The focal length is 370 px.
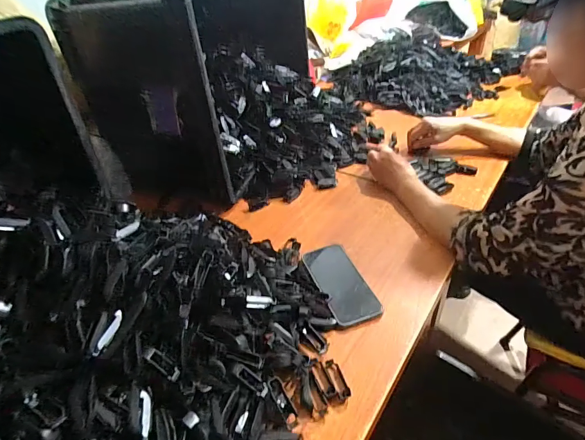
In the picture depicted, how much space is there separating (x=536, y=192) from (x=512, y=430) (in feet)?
1.764

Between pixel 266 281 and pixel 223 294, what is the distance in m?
0.070

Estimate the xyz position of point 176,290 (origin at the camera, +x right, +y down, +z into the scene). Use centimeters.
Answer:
(-14.8, 8.8, 47.8)

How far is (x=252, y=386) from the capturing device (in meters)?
0.451

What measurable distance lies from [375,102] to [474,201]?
59.2cm

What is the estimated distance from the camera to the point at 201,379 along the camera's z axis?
44.8cm

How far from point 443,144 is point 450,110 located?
308mm

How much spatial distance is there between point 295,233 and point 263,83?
0.488 meters

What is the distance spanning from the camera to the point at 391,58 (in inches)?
50.79

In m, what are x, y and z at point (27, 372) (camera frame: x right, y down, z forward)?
(-0.280, 0.161, 0.403)

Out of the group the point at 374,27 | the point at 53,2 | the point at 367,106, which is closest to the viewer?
the point at 53,2

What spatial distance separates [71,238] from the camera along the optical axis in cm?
45.4

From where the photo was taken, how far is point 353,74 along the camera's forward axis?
1.376m

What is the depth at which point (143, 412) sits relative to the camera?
401 mm

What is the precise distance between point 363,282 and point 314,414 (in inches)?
8.70

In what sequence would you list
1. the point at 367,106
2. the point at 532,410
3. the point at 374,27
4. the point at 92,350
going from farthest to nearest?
the point at 374,27 → the point at 367,106 → the point at 532,410 → the point at 92,350

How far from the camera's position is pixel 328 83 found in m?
1.399

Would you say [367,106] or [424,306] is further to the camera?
[367,106]

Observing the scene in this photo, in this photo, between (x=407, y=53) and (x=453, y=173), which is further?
(x=407, y=53)

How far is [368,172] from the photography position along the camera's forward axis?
86.9 centimetres

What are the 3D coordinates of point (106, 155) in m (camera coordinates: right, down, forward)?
(-0.401, -0.139, 0.797)

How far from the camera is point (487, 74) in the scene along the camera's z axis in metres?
1.362

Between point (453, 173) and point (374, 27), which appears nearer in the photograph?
point (453, 173)
